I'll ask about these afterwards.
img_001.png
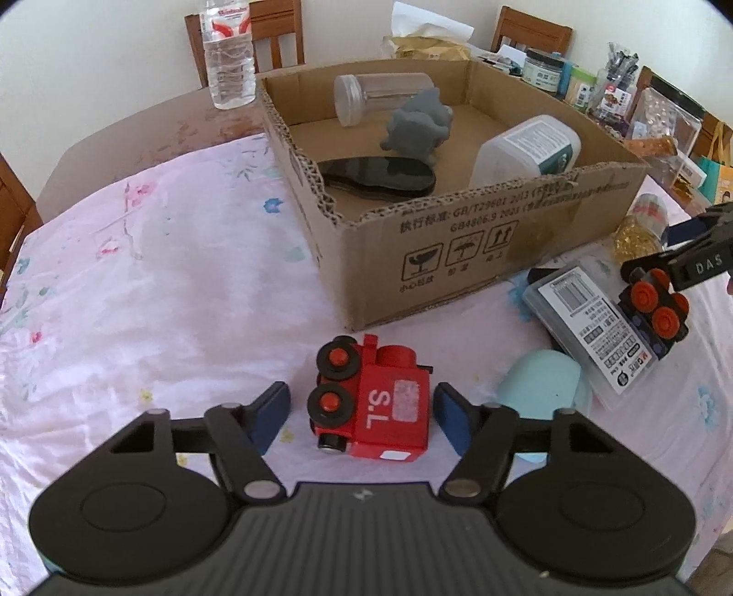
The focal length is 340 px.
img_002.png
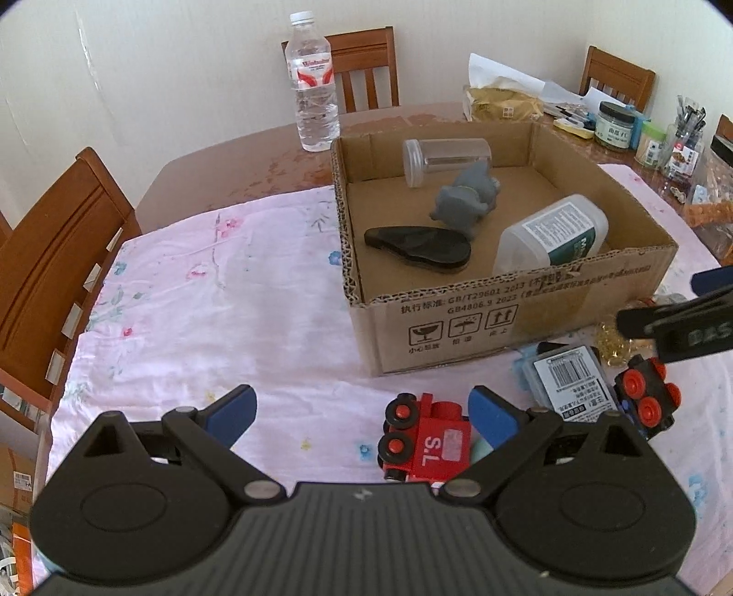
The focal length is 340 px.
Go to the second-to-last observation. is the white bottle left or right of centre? Left
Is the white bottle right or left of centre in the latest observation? Right
